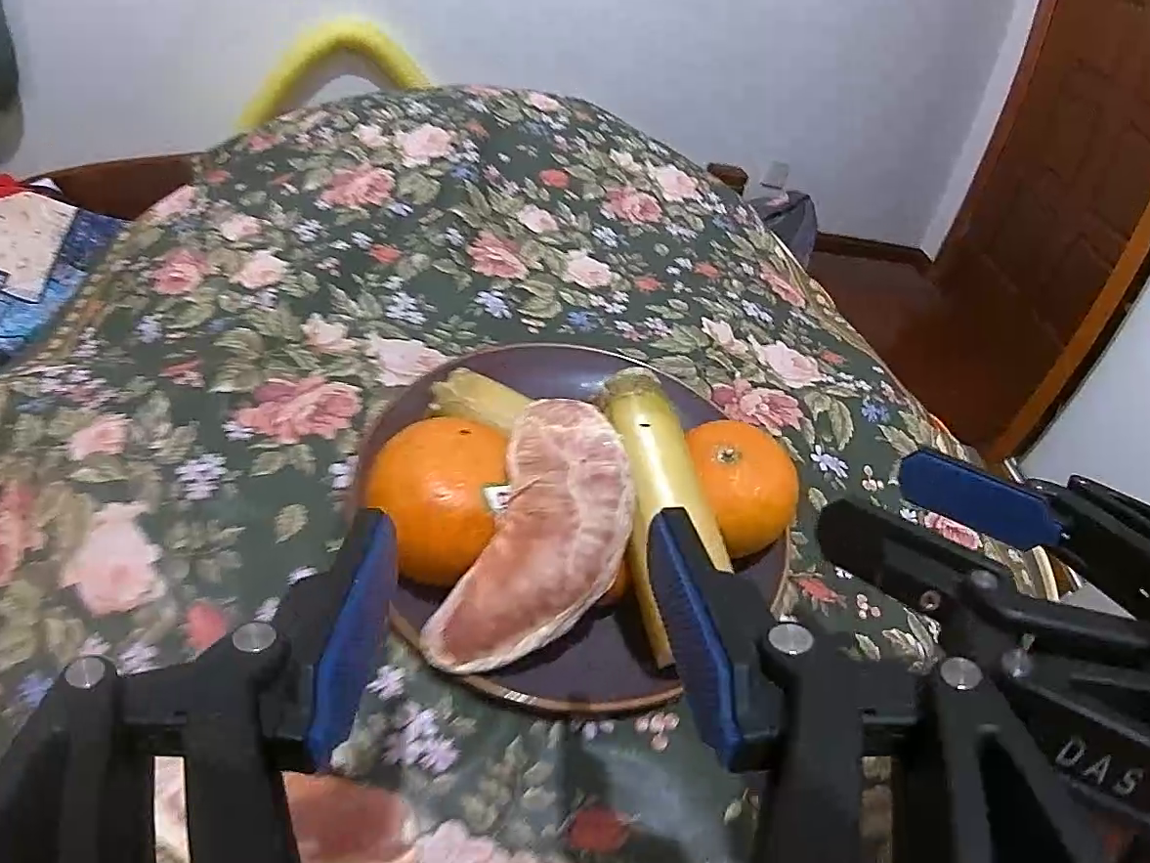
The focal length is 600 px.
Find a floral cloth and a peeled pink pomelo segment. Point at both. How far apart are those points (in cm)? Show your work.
Floral cloth: pixel (124, 496), depth ≈ 21.0 cm
Peeled pink pomelo segment: pixel (553, 553), depth ≈ 18.8 cm
Difference in the image plane ≈ 17.9 cm
Depth difference = 21.0 - 18.8 = 2.2 cm
Distance = √(difference in the image plane² + depth difference²) = √(17.9² + 2.2²) = 18.0 cm
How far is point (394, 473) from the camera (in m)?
0.206
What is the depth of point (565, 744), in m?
0.185
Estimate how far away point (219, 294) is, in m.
0.388
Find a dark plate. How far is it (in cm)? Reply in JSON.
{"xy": [602, 668], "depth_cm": 20.5}
